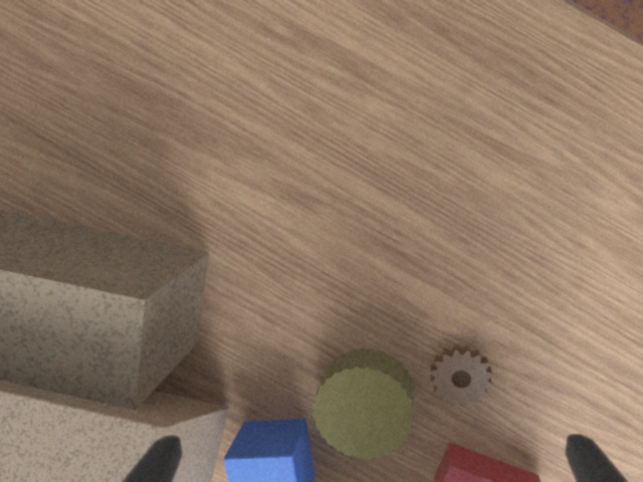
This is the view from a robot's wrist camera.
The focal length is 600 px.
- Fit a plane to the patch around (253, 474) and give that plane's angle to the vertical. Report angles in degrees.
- 90 degrees
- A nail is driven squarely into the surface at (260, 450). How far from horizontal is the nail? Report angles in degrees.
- 0 degrees
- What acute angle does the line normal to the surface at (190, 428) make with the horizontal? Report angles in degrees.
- 0 degrees
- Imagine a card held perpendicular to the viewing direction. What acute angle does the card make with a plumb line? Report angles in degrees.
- 72 degrees
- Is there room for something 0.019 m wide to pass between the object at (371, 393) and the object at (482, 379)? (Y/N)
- N
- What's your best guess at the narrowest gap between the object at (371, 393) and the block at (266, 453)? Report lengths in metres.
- 0.012 m
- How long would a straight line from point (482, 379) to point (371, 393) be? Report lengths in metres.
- 0.058 m
